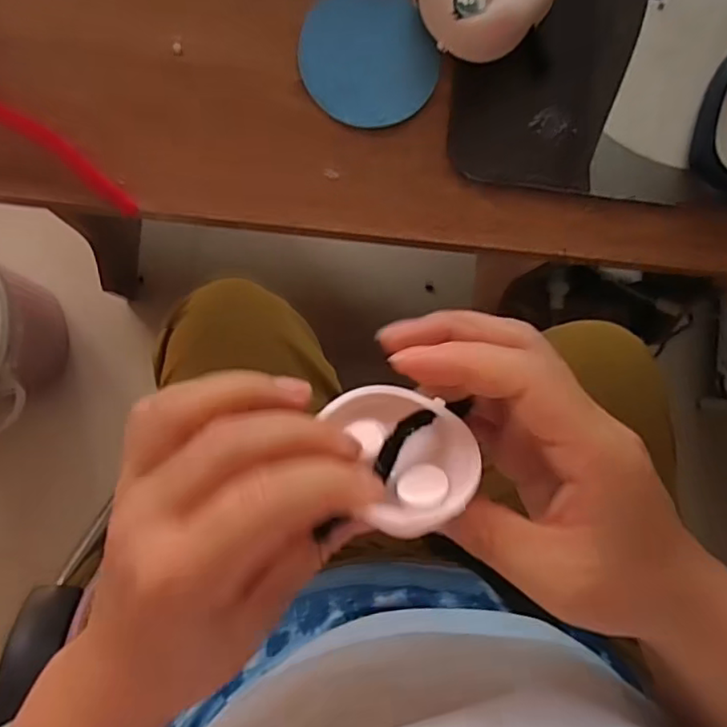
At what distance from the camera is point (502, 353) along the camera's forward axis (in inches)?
7.68

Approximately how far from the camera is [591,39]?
0.840 ft

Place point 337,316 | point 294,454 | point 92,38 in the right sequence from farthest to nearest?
point 337,316 → point 92,38 → point 294,454

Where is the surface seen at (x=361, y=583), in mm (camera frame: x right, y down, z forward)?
(-1, 136, 367)

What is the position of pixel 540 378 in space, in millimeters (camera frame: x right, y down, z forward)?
(56, 5, 191)

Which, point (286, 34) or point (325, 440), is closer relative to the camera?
point (325, 440)

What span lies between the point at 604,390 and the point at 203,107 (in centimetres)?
37.3

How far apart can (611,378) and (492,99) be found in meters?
0.298

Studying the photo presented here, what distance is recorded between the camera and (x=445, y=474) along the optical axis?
0.210 meters

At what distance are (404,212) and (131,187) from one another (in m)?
0.111

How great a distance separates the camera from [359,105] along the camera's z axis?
0.812ft

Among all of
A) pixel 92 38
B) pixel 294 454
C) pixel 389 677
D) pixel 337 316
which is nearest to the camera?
pixel 294 454

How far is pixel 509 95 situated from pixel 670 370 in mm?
905

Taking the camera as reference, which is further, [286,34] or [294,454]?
[286,34]

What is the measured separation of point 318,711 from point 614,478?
6.66 inches

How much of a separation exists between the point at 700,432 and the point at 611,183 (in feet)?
3.017

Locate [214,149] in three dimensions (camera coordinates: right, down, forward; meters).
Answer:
(-0.061, -0.088, 0.246)

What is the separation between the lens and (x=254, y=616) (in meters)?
0.199

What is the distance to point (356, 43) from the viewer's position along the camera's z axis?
0.247m

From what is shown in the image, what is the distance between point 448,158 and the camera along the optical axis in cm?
25.2

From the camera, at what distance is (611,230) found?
0.259 metres

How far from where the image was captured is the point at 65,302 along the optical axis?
906 mm
